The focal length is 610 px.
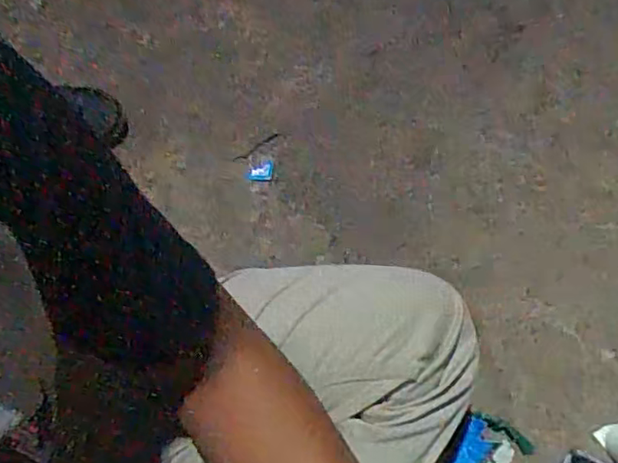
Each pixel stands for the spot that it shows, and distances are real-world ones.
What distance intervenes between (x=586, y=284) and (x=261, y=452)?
17.84 inches

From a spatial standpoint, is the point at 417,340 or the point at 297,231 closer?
the point at 417,340

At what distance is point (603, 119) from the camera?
2.666 feet

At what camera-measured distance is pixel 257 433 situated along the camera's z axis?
0.43 metres

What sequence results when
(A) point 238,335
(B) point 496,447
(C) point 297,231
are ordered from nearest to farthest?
(A) point 238,335 → (B) point 496,447 → (C) point 297,231

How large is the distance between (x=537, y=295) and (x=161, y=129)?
19.79 inches

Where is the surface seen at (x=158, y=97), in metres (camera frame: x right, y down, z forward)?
(-0.201, -0.178, 0.819)

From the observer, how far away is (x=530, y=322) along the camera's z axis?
2.225ft

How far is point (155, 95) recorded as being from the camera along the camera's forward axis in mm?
821

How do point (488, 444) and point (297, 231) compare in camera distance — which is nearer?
point (488, 444)

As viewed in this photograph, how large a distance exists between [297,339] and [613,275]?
0.42 meters

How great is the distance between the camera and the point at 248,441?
42.9cm

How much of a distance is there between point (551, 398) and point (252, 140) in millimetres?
460

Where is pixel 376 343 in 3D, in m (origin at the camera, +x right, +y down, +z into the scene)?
(0.051, 0.085, 0.470)

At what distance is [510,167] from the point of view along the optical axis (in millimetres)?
775

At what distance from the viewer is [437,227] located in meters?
0.75

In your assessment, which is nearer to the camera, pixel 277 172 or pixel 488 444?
pixel 488 444

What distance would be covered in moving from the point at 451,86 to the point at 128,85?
1.410 feet

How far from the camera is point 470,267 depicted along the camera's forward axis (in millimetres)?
713

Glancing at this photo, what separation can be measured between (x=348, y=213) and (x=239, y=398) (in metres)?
0.37

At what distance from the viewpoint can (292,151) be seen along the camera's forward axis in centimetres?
77.8

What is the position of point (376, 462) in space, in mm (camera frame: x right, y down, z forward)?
(49, 168, 446)

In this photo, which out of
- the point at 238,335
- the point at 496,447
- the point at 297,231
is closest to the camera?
the point at 238,335
